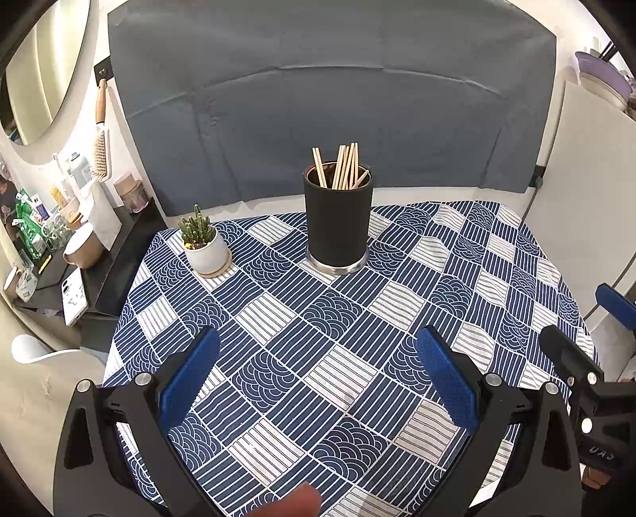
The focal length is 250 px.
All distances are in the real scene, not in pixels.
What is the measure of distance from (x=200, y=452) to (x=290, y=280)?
31.6 centimetres

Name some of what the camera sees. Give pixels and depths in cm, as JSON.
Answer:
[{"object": "worktop", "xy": [457, 286], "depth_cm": 38.2}, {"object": "wooden chopsticks", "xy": [344, 167], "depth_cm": 37.5}, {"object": "black cylindrical holder", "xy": [338, 227], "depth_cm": 36.2}, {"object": "small potted cactus", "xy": [203, 245], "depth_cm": 39.8}]

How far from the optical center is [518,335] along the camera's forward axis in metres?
0.306

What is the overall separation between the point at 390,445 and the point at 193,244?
1.431 ft

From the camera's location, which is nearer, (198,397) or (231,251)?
(198,397)

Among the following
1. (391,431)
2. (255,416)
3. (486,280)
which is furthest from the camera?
(486,280)

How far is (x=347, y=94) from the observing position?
16.43 inches

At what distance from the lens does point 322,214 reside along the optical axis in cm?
35.3

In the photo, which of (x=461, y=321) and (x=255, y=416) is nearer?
(x=255, y=416)

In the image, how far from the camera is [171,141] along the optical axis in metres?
0.443

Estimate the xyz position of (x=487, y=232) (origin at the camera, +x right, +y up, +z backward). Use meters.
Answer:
(0.412, 0.063, -0.485)

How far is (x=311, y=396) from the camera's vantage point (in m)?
0.286

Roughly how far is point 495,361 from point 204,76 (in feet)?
2.406

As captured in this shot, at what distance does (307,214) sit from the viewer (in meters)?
0.380

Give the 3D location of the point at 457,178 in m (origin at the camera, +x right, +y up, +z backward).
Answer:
(0.395, 0.226, -0.580)

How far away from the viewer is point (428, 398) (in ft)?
0.875

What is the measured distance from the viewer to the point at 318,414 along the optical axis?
26.8cm

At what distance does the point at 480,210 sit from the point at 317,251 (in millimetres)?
445
